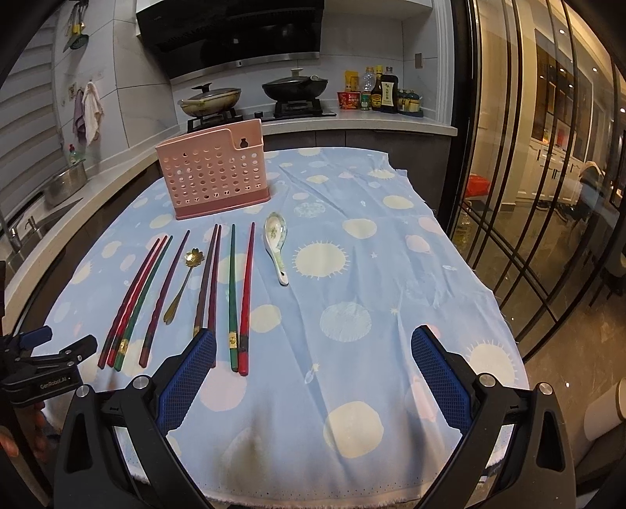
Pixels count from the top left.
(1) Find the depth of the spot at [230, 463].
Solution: 12.6 centimetres.
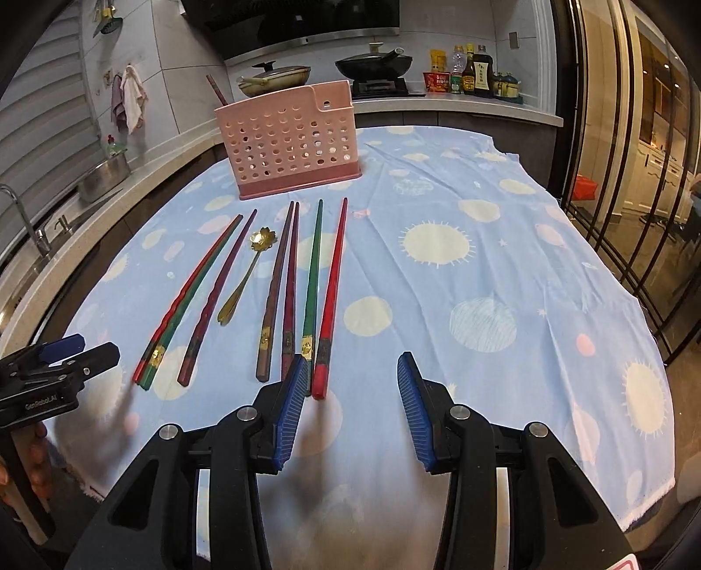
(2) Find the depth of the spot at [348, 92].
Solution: 30.7 centimetres.
